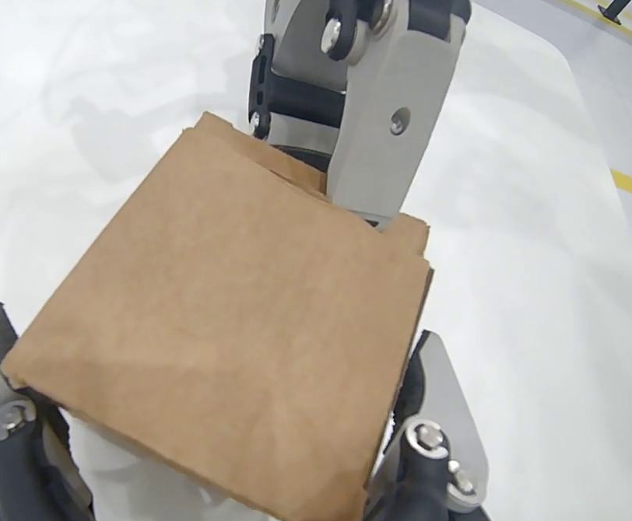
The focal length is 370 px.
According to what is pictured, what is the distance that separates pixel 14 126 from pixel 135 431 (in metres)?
0.20

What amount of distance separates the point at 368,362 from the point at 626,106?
2.58 m

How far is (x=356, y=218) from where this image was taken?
4.64 inches

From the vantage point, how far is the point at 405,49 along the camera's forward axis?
0.10m

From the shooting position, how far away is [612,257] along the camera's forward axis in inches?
12.79

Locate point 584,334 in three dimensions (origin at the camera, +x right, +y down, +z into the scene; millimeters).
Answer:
(168, 48, 265)

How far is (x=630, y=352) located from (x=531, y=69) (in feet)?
1.01

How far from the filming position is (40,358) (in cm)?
6.3

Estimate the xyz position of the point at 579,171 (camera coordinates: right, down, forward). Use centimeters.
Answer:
(22.1, -7.4, 37.3)

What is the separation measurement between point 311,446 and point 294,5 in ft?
0.45

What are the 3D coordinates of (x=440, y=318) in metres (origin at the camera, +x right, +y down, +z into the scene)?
(0.069, 0.033, 0.224)

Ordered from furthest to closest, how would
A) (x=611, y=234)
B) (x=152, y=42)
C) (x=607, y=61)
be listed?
1. (x=607, y=61)
2. (x=611, y=234)
3. (x=152, y=42)

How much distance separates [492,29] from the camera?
1.539 ft

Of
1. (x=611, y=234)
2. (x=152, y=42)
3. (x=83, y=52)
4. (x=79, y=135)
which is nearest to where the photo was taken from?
(x=79, y=135)

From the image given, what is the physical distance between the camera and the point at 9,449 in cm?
5.7

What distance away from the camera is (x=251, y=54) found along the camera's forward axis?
28.4cm

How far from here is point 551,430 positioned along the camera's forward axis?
8.42 inches

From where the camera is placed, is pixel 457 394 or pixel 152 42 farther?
pixel 152 42

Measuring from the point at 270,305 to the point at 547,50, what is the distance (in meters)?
0.55

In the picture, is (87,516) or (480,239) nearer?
(87,516)

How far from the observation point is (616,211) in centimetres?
36.3

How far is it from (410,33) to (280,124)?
6.2 cm
